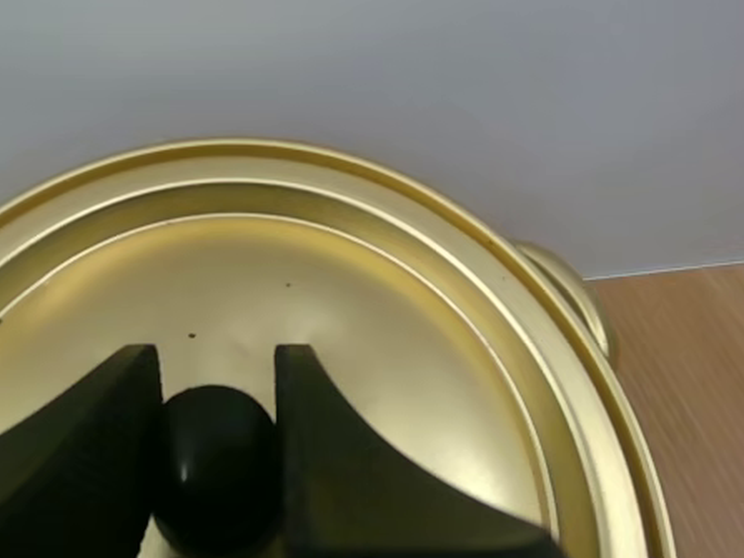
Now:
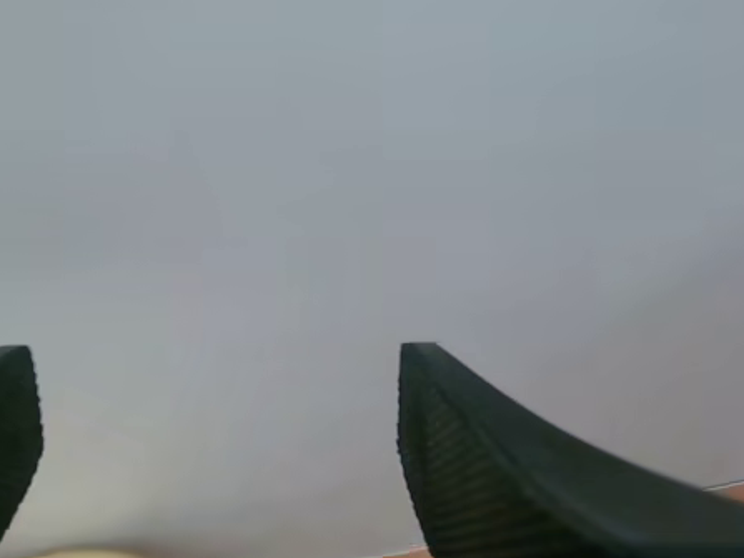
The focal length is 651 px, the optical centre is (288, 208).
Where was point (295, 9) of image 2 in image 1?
out of view
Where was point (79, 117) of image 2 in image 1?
out of view
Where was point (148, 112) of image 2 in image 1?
out of view
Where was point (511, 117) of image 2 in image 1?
out of view
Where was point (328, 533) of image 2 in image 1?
[594, 229]
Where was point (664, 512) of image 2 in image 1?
on the gripper
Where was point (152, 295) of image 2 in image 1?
out of view
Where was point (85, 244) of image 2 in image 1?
out of view
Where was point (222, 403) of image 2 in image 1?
out of view
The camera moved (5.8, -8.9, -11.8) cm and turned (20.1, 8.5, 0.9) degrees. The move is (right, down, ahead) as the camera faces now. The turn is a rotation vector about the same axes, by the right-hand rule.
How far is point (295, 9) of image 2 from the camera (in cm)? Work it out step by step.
Same point in image 1: out of view, so can't triangulate
Estimated depth ≈ 19.3 cm
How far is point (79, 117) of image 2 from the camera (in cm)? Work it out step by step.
Same point in image 1: out of view, so can't triangulate
Estimated depth ≈ 19.7 cm
